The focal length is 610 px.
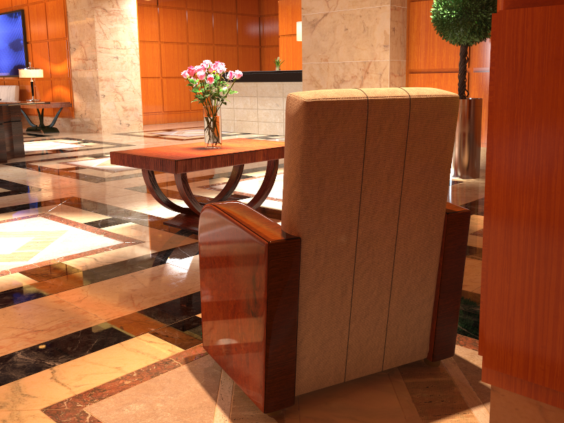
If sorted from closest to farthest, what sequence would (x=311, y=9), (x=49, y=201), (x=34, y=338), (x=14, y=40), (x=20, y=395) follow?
(x=20, y=395) → (x=34, y=338) → (x=49, y=201) → (x=311, y=9) → (x=14, y=40)

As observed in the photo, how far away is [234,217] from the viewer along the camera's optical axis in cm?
184

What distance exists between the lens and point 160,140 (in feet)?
33.9

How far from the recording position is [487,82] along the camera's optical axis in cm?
634

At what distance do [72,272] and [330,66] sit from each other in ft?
16.1

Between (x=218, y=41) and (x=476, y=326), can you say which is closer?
(x=476, y=326)

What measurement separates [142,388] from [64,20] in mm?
11791

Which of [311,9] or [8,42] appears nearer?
[311,9]

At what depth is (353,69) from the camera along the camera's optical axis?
714 centimetres

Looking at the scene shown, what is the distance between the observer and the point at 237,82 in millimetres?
11286

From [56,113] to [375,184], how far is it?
12.6 m

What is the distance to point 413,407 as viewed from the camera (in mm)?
1881

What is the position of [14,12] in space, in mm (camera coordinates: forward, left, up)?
(13563, 5946, 4443)

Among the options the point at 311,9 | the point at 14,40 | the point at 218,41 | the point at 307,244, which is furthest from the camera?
the point at 218,41

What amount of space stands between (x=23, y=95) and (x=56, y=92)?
1.61 m

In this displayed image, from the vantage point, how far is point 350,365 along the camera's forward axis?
192cm

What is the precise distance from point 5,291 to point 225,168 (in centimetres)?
416

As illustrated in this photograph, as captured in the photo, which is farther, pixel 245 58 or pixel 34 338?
pixel 245 58

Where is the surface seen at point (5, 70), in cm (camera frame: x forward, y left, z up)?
(1437, 648, 331)

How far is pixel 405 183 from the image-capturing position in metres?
1.79

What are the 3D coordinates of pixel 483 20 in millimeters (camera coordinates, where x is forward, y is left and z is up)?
(5587, -1891, 1790)

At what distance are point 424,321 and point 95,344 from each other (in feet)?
4.10

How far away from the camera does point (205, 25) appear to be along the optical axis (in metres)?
14.8
